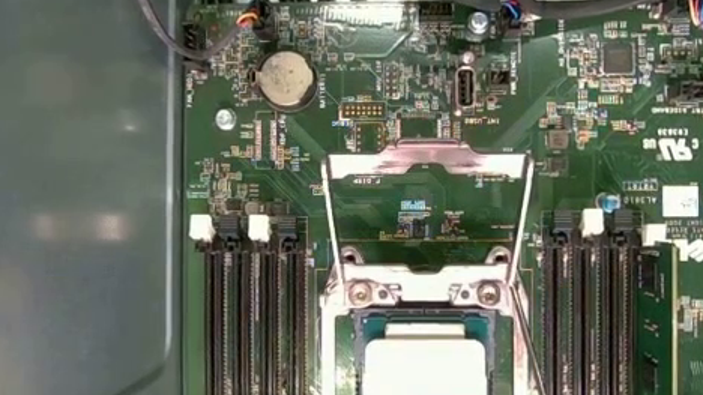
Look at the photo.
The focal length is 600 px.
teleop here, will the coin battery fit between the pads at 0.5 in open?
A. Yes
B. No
B
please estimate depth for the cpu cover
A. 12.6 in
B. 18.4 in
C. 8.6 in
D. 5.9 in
C
